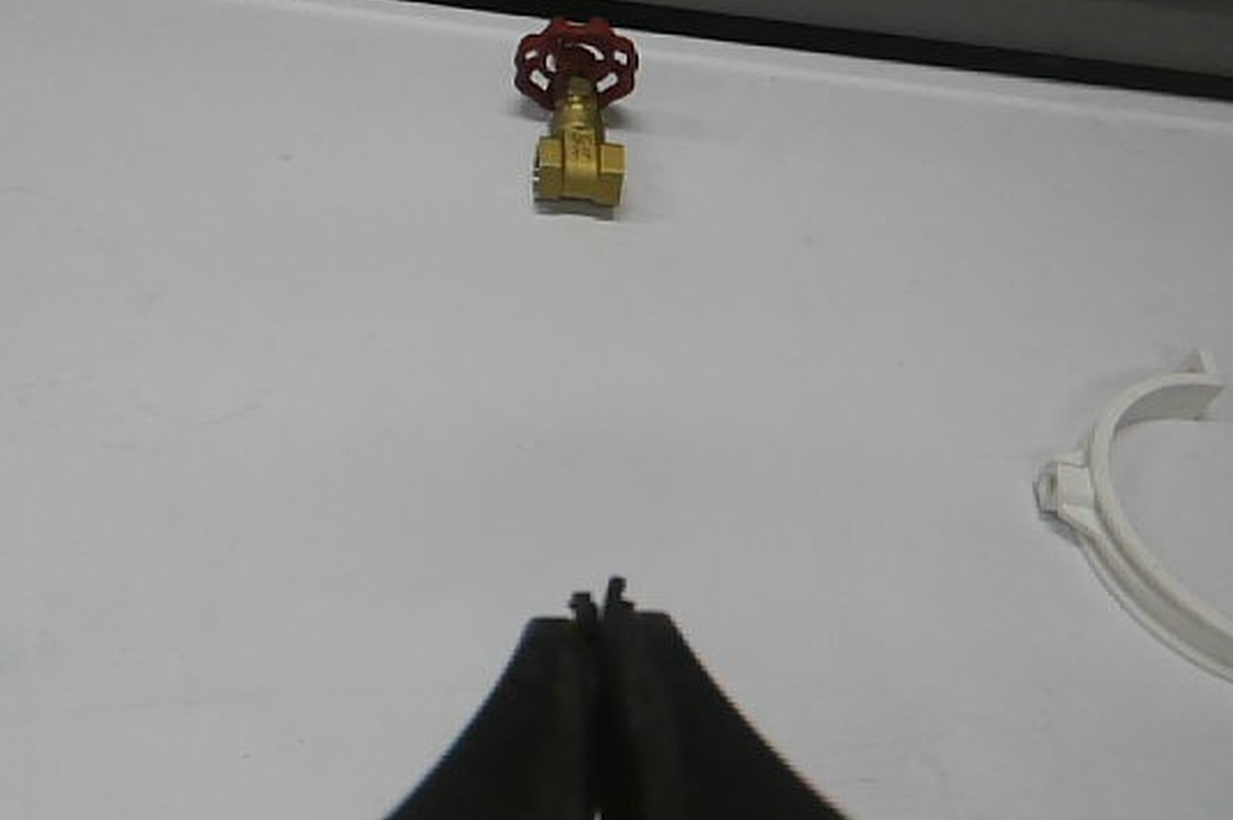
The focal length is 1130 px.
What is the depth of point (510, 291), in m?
0.430
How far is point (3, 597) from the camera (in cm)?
32.3
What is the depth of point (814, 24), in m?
0.565
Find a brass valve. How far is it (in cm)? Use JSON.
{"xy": [561, 61], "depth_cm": 47.2}
